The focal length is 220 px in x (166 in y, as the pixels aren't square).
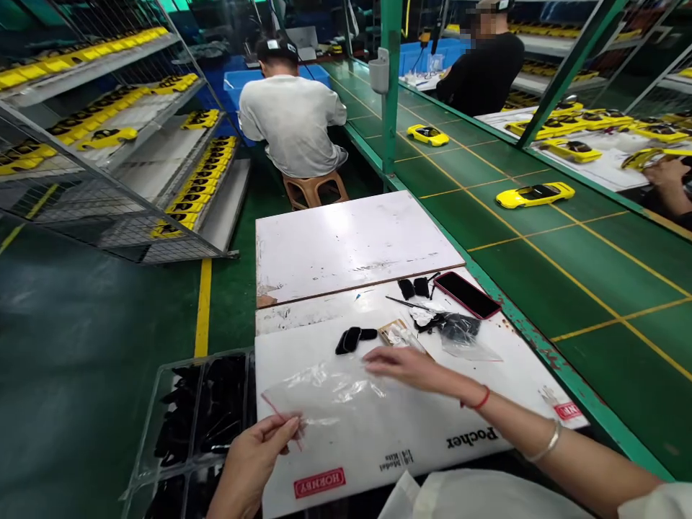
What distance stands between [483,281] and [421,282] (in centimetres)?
17.6

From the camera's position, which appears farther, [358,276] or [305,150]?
[305,150]

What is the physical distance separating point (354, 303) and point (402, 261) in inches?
8.56

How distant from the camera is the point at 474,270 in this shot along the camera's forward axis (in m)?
0.627

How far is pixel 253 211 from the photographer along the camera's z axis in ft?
6.476

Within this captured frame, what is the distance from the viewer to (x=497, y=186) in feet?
2.779

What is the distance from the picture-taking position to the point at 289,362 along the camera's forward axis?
508 mm

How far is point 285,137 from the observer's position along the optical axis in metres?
1.164

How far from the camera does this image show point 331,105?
116.8 centimetres

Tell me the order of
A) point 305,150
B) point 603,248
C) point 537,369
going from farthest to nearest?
1. point 305,150
2. point 603,248
3. point 537,369

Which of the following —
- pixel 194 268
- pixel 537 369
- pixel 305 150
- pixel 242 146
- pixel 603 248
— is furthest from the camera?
pixel 242 146

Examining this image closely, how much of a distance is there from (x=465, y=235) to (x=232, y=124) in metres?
2.345

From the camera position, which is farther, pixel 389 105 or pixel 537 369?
pixel 389 105

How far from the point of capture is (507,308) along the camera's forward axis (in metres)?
0.550

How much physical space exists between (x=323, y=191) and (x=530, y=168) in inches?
54.47

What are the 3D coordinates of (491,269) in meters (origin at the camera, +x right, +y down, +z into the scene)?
(0.426, 0.037, 0.626)

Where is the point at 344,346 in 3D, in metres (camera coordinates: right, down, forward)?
(-0.001, 0.267, 0.517)

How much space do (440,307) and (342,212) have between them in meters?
0.540

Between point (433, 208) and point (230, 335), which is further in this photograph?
point (230, 335)

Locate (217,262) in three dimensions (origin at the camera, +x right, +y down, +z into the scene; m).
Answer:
(-0.980, 0.026, 1.772)

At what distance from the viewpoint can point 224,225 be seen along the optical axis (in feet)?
5.841

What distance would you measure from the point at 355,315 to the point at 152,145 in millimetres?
2078

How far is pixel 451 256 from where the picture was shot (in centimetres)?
64.8
